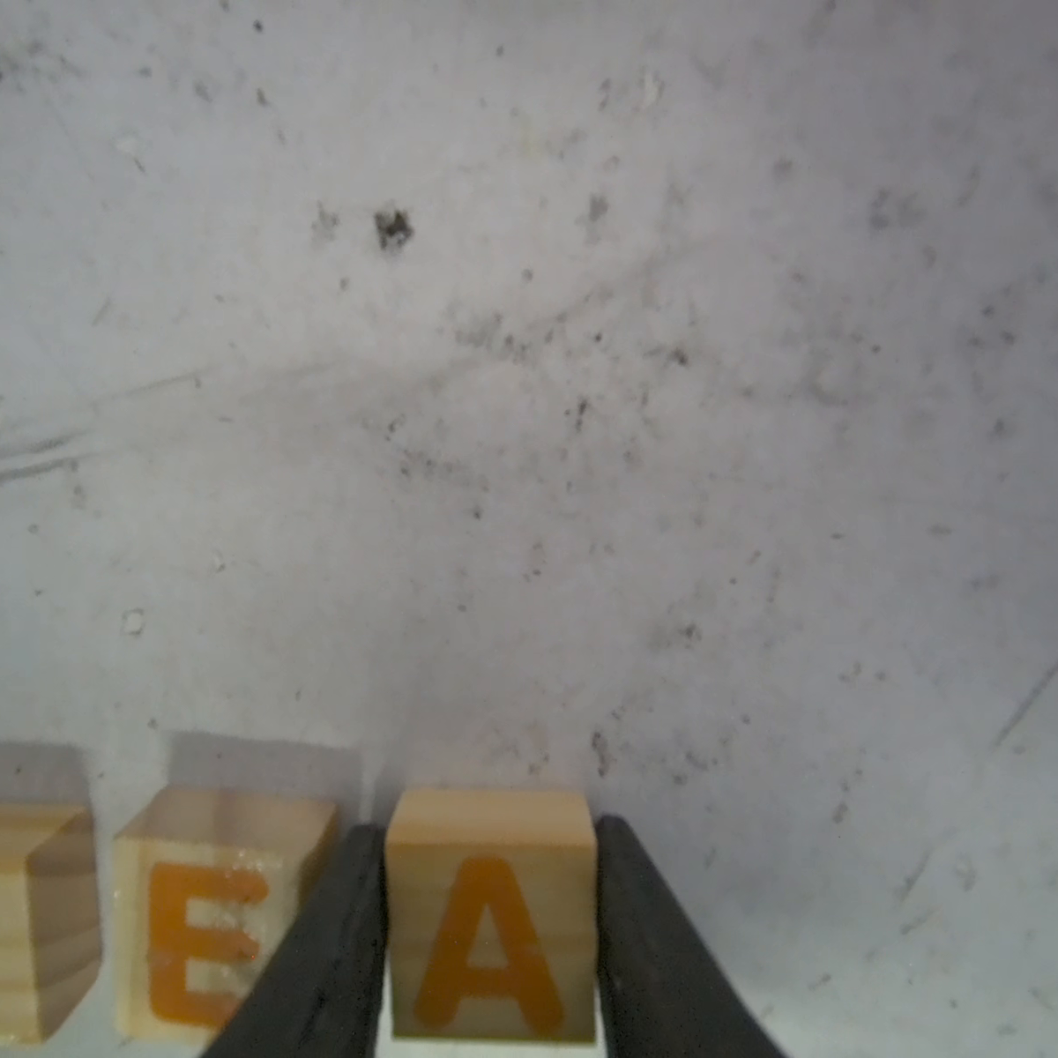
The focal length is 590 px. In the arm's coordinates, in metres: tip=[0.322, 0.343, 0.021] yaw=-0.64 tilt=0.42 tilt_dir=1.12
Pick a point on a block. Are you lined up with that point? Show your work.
Block: at (488, 853)
Where the gripper would land: (484, 855)
Gap right in the picture ≈ 0.002 m
Gap up in the picture ≈ 0.006 m
Picture right, in the arm's axes = (cos(yaw), sin(yaw)) = (cos(-0.64), sin(-0.64)) = (0.802, -0.597)
Picture up, in the arm's axes = (-sin(yaw), cos(yaw)) = (0.597, 0.802)
Move = gap right × picture right + gap up × picture up = 0.002 × (0.802, -0.597) + 0.006 × (0.597, 0.802) = (0.005, 0.004) m
Goal = tip + move = (0.322, 0.343) + (0.005, 0.004) = (0.327, 0.347) m
Distance to move = √(0.005² + 0.004²) = 0.006 m
Lined up (within 0.02 m)? 0.006 < 0.02, so yes
